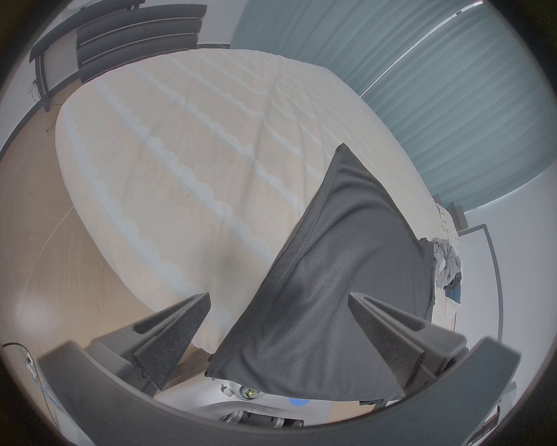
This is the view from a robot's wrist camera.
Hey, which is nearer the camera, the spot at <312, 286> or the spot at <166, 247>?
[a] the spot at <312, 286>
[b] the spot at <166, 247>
b

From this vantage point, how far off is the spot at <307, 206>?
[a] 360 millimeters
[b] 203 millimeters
b

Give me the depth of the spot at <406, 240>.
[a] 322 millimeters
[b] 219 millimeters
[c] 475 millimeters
a

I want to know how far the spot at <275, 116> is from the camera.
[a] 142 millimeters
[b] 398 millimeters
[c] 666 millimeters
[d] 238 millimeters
d

